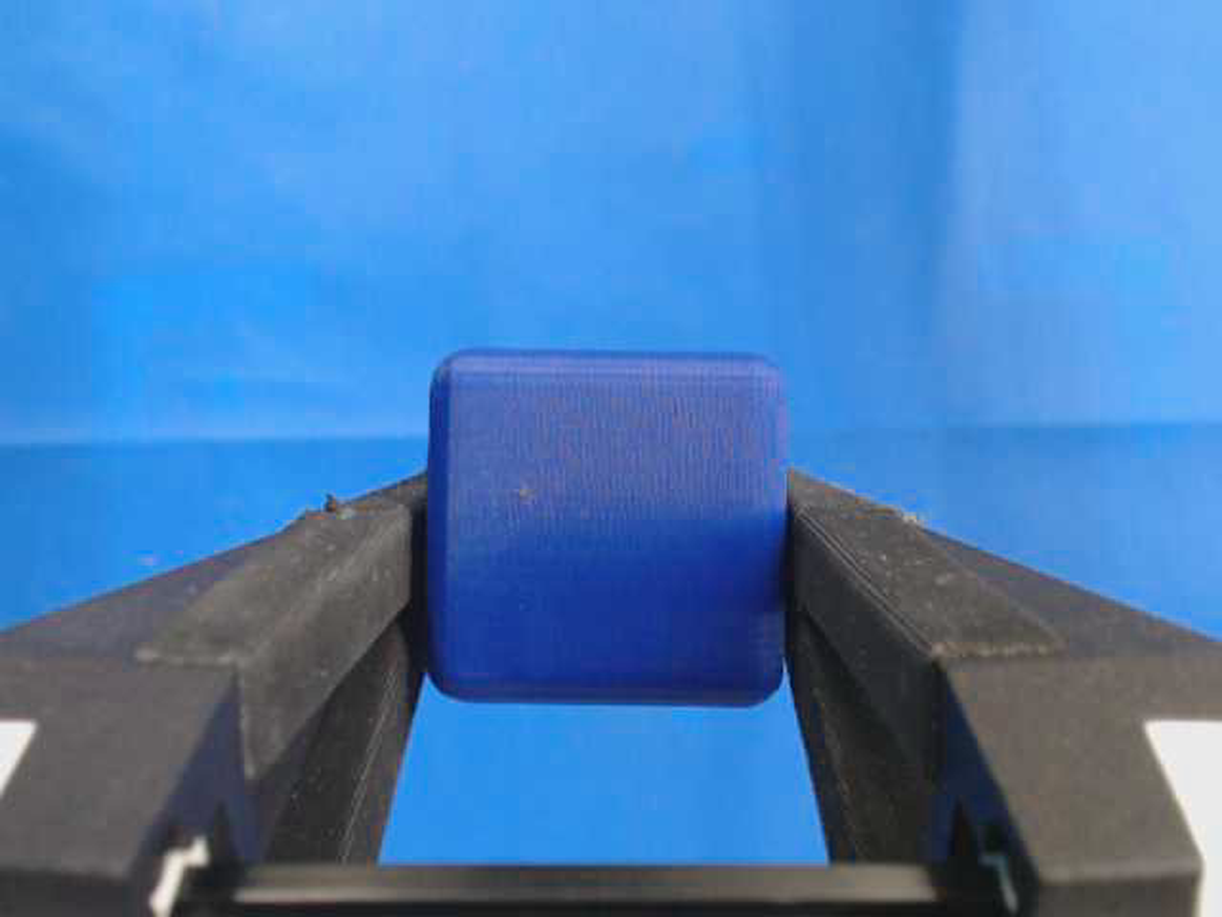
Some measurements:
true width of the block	0.042 m
